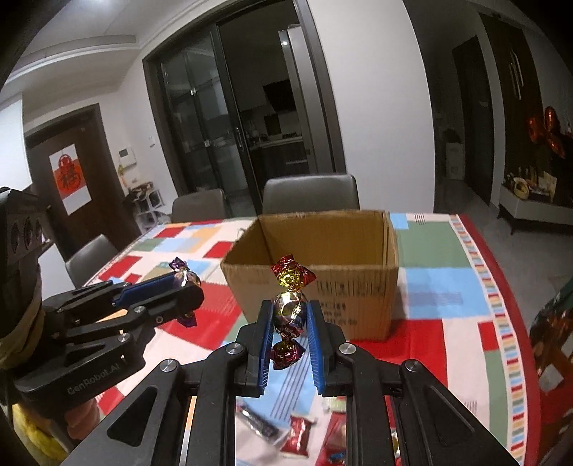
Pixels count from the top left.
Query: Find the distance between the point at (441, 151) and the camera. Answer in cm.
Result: 259.2 cm.
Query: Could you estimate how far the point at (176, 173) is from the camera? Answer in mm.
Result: 1807 mm.
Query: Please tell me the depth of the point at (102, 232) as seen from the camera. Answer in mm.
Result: 1657 mm.
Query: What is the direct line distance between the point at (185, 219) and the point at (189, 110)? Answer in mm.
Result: 1195 mm.
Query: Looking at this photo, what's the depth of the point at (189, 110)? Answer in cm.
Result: 149.2 cm.
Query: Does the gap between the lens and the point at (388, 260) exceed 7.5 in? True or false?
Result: True.
